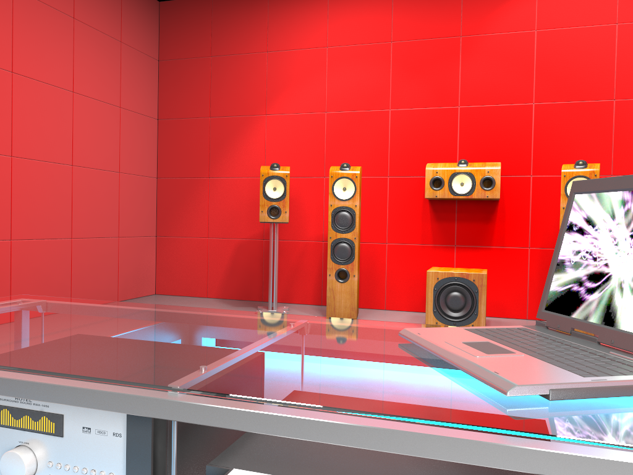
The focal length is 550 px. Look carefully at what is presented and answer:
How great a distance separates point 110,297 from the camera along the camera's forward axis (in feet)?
13.7

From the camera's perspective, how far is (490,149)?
3.88 m

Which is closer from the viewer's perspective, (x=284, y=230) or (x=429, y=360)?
(x=429, y=360)

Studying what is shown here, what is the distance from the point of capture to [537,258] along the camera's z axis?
3795mm

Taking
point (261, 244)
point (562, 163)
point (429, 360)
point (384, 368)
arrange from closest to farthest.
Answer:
point (384, 368) → point (429, 360) → point (562, 163) → point (261, 244)

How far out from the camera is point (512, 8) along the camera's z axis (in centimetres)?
382

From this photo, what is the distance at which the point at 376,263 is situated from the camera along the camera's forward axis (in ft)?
13.6

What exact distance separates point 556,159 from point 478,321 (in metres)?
1.30

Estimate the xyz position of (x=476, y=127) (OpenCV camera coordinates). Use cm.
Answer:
(114, -79, 390)

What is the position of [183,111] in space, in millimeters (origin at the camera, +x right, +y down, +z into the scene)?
(-1122, -1059, 4616)

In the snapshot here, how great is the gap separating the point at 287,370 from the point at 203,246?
13.0 feet

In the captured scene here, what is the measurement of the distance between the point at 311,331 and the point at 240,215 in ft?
11.6

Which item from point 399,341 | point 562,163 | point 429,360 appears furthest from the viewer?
point 562,163

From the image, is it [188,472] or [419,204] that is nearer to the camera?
[188,472]

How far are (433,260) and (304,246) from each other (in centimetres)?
100

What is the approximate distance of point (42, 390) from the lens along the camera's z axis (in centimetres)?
70

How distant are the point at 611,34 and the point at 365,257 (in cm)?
224

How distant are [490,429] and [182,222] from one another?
4.31m

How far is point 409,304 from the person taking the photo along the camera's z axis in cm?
407

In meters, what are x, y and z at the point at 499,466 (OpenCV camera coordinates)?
(0.18, 0.22, 0.54)

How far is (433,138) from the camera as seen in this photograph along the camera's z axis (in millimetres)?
3995

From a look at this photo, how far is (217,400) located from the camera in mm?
649

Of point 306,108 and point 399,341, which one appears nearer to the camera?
point 399,341
